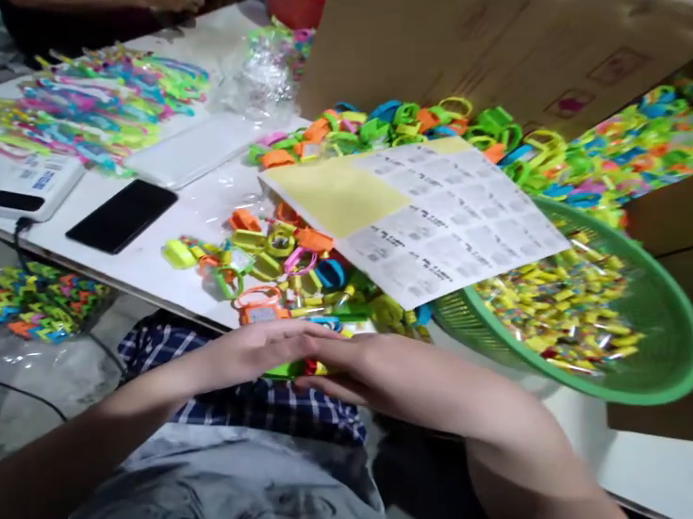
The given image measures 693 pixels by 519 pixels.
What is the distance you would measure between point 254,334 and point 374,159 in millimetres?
435

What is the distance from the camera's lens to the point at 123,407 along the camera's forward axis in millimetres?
158

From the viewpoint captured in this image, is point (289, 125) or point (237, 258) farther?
point (289, 125)

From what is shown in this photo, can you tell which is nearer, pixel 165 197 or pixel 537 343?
pixel 165 197

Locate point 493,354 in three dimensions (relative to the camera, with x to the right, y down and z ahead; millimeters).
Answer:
(173, 158, 405)

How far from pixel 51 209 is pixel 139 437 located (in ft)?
1.282

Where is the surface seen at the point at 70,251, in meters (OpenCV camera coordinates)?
(-0.359, -0.018, 0.313)

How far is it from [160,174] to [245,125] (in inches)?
9.63

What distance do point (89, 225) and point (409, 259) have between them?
0.427m

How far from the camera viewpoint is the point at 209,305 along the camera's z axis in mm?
352

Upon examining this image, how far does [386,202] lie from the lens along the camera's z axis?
45.3cm

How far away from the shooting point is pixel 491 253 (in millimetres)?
414

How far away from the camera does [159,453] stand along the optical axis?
26.2 centimetres

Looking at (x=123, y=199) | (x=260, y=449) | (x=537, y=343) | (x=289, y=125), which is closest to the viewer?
(x=260, y=449)

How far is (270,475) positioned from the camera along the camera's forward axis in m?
0.264

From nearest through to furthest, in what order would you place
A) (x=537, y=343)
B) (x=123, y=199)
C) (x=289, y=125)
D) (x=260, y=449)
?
(x=260, y=449), (x=123, y=199), (x=537, y=343), (x=289, y=125)

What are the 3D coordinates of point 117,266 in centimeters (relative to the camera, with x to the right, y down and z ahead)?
(-30.2, 0.9, 33.1)

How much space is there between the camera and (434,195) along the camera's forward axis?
0.454 m

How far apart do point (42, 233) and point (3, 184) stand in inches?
3.96

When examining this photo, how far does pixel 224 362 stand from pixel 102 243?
1.055 ft

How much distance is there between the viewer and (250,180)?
20.56 inches

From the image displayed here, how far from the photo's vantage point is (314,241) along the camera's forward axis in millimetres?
412
